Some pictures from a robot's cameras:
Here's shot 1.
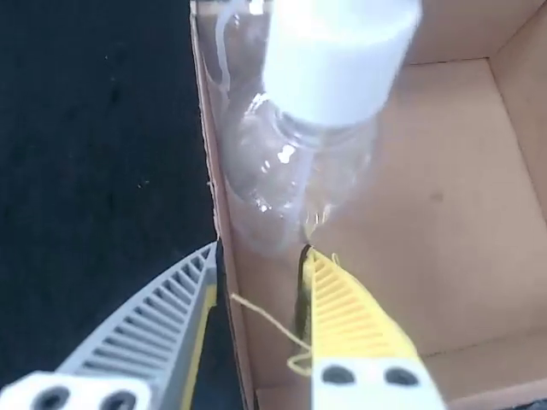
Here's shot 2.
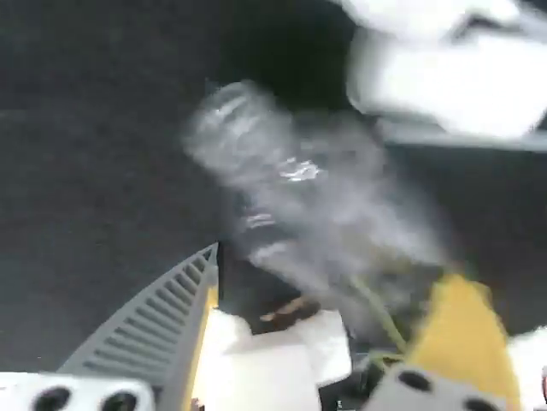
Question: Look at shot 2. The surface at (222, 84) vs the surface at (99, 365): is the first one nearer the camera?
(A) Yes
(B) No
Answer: (B) No

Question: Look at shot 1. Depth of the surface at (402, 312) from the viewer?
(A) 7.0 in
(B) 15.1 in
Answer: (A) 7.0 in

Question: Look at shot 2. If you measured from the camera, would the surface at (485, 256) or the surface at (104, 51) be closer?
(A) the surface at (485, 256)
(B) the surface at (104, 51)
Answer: (B) the surface at (104, 51)

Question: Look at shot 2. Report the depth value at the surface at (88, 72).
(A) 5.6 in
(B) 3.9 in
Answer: (B) 3.9 in

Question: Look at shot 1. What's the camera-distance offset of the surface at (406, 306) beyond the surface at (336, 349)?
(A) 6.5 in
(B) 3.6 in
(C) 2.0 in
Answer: (B) 3.6 in

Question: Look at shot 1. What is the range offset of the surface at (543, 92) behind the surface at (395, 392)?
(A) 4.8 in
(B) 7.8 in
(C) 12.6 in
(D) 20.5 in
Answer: (A) 4.8 in

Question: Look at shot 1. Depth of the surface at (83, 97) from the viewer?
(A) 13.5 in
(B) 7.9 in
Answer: (B) 7.9 in

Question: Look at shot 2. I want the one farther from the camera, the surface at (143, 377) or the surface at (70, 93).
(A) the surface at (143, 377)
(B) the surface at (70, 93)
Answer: (B) the surface at (70, 93)

